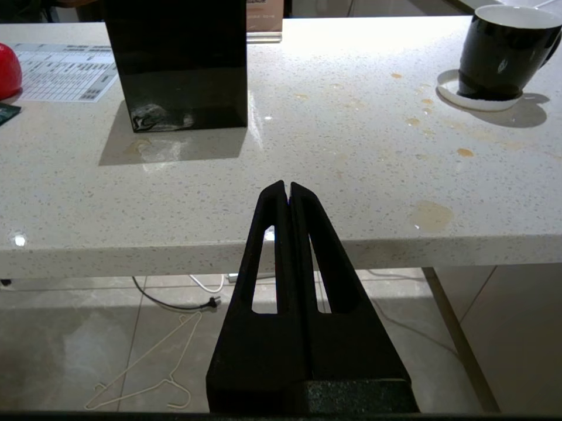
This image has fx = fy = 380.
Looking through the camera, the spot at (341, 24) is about 743 mm away.
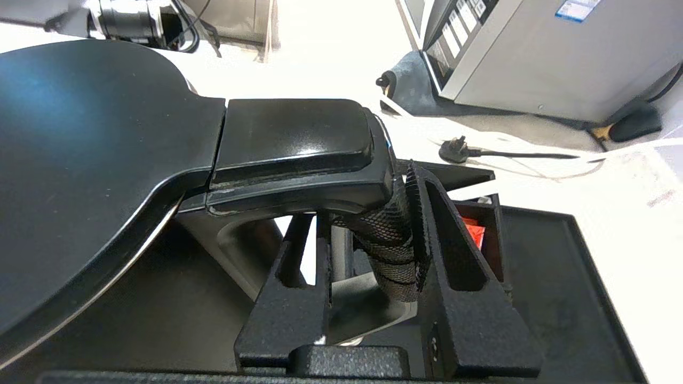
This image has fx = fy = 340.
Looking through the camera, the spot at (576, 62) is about 468 mm away.
